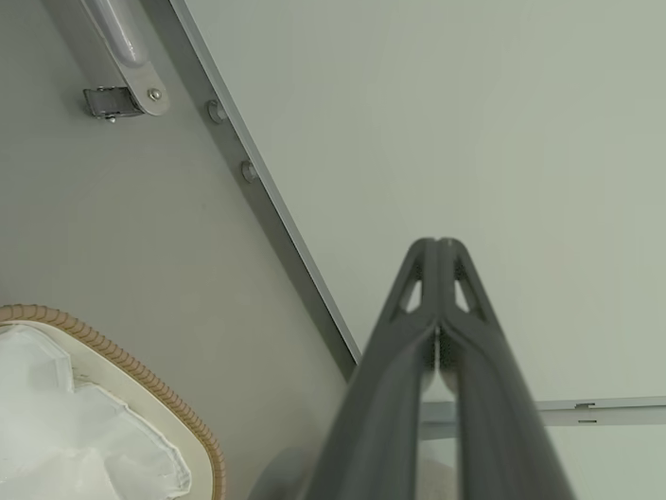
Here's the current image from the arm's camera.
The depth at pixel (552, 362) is 748 mm.
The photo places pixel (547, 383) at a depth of 779 mm.
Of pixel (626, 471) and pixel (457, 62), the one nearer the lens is pixel (457, 62).
